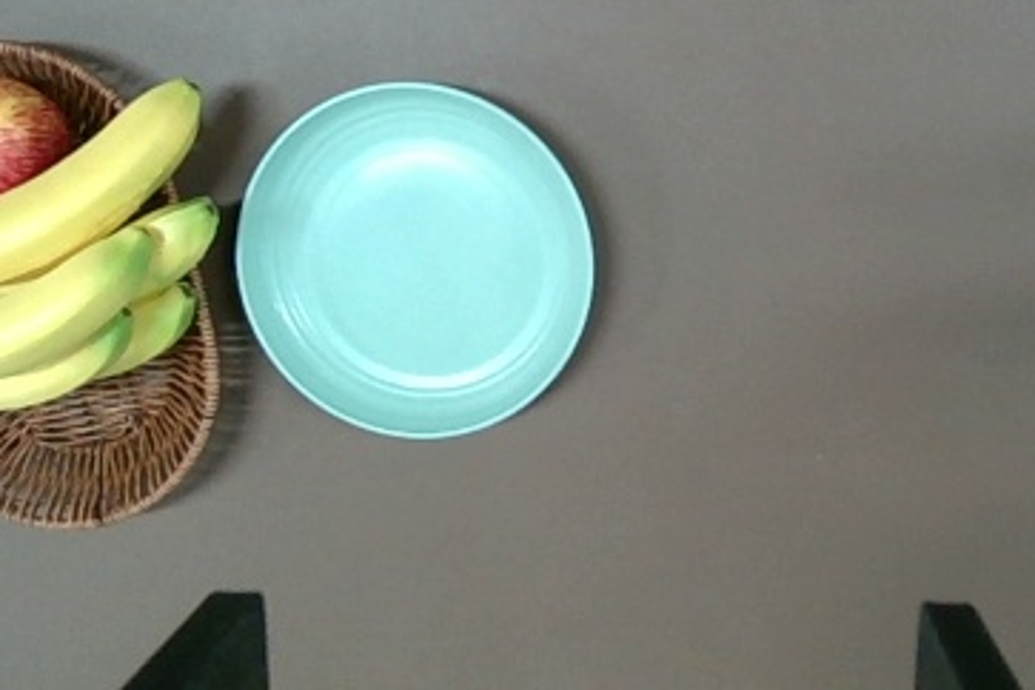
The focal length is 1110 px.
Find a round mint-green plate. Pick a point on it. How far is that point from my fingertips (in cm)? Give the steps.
Where the fingertips would meet: pixel (592, 663), depth ~ 16.4 cm
Round mint-green plate: pixel (414, 260), depth ~ 62.5 cm
Ahead = object depth - fingertip depth = 62.5 - 16.4 = 46.1 cm
Right of the fingertips ~ -12.9 cm
Down from the fingertips ~ -5.4 cm
Straight-line distance = sqrt(ahead**2 + right**2 + down**2) = sqrt(46.1**2 + (-12.9)**2 + (-5.4)**2) = 48.2 cm
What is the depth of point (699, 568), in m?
0.655
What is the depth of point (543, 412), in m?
0.642
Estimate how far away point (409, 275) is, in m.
0.626
